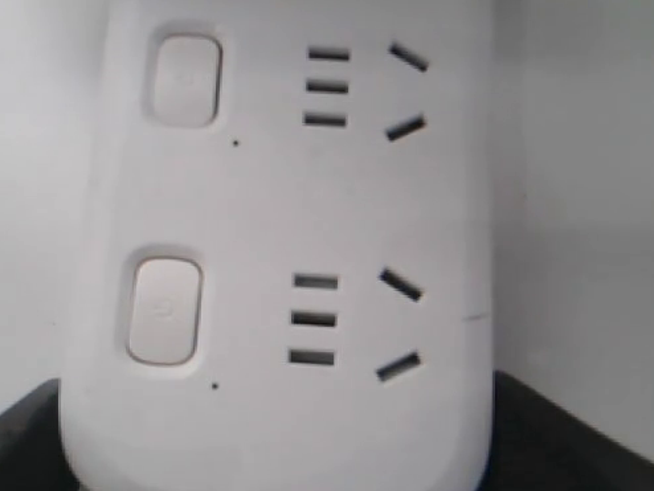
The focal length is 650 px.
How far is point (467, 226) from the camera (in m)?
0.11
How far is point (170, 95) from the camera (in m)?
0.11
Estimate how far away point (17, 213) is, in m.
0.15
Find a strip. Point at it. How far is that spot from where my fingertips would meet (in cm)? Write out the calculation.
Where the fingertips would meet: pixel (276, 448), depth ≈ 12.0 cm
Strip: pixel (283, 438), depth ≈ 9.8 cm
Forward = object depth - fingertip depth = 9.8 - 12.0 = -2.2 cm
Right of the fingertips ≈ 0.1 cm
Down from the fingertips ≈ -0.7 cm
Total distance = √(forward² + right² + down²) = √((-2.2)² + 0.1² + (-0.7)²) = 2.3 cm
